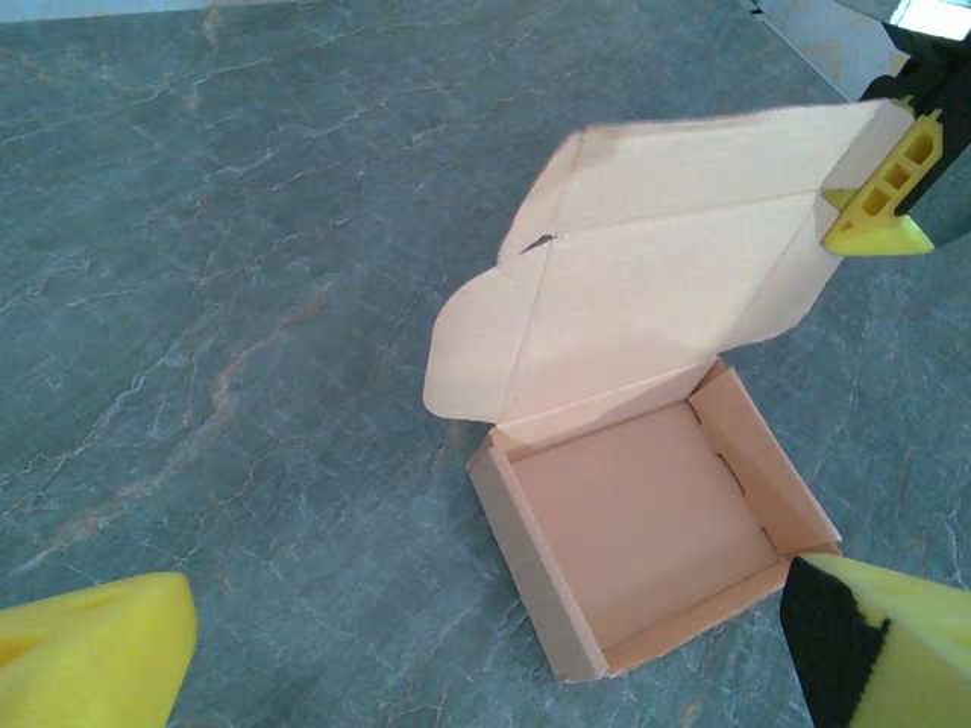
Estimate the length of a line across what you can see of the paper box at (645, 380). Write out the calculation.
Real span ≈ 19.8 cm
Endpoints: (593, 679), (691, 121)
Span in pixels = √((691 − 593)² + (679 − 121)²) = 567 px
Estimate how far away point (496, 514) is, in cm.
27.1
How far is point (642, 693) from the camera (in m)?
0.27
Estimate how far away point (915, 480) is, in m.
0.37
